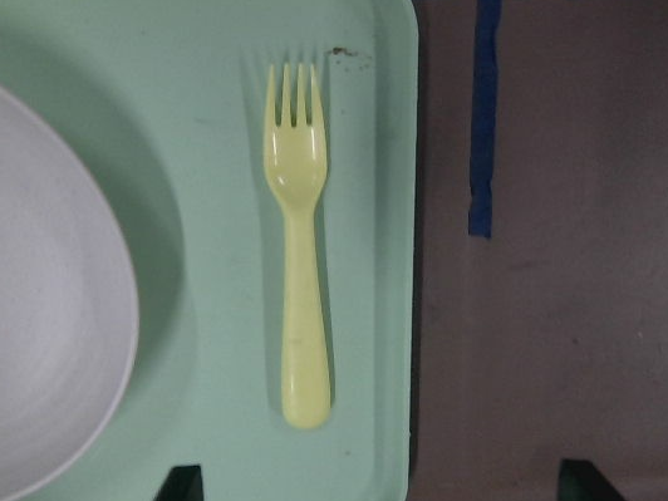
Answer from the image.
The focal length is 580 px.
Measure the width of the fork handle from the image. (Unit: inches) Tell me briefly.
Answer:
It's about 0.7 inches across.
